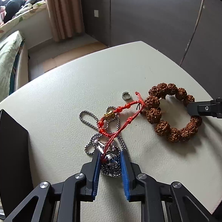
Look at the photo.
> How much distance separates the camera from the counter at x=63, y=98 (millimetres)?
165 mm
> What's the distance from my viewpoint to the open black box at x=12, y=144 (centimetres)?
8.9 cm
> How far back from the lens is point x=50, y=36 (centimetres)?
116.4 cm
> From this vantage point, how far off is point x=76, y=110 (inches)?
6.0 in
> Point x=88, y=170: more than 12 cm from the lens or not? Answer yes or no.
No
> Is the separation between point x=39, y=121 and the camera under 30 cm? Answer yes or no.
Yes
